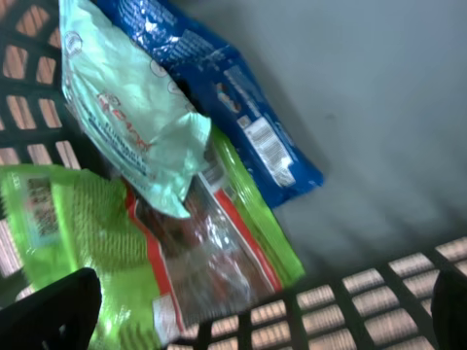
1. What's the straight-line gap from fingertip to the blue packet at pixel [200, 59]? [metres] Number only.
0.150
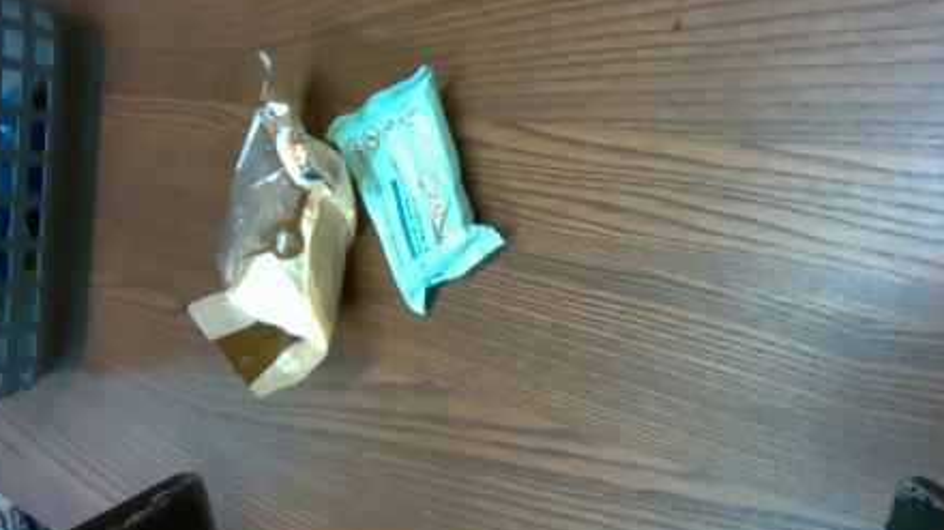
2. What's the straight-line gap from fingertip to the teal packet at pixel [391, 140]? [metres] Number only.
0.340
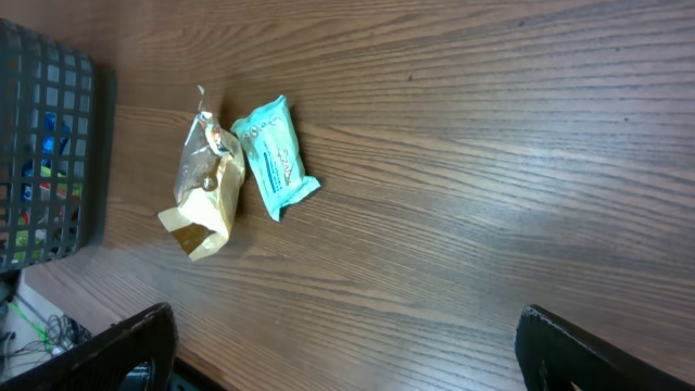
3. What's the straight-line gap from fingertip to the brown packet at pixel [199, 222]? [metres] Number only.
0.363
